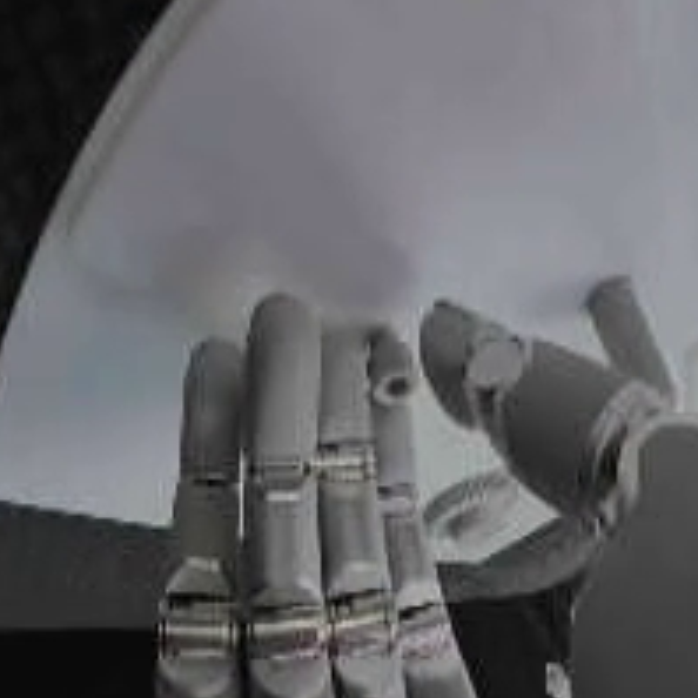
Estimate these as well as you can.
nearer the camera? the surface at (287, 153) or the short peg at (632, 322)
surface at (287, 153)
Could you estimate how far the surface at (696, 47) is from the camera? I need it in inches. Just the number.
4
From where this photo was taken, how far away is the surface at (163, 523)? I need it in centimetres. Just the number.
20
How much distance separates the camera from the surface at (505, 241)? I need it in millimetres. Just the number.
130
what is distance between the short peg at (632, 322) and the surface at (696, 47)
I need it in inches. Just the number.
3
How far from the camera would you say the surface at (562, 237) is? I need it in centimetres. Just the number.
13
